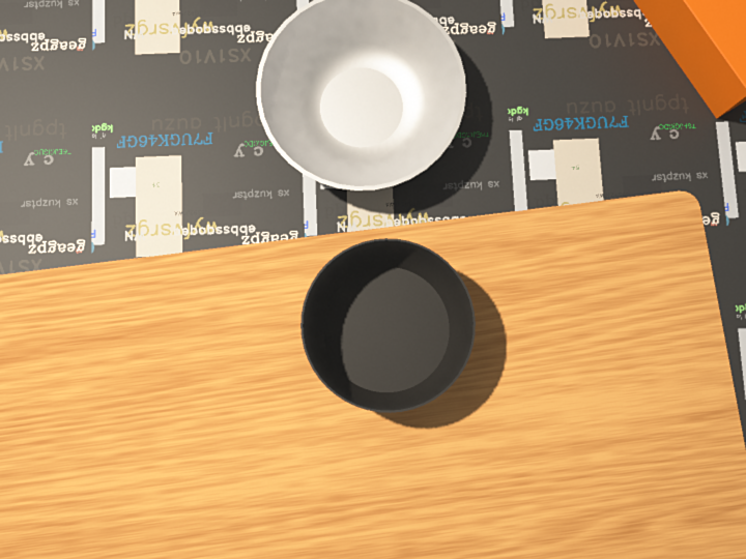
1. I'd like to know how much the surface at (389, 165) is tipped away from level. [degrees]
43
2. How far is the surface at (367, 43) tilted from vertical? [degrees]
52
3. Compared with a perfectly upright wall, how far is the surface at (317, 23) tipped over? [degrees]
33
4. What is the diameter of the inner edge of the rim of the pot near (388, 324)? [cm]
11.8
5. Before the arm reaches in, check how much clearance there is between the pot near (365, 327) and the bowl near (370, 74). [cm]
3.7
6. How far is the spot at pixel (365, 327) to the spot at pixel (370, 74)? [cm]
19.8
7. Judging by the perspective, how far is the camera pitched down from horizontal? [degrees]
82
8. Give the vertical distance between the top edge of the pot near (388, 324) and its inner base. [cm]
4.6
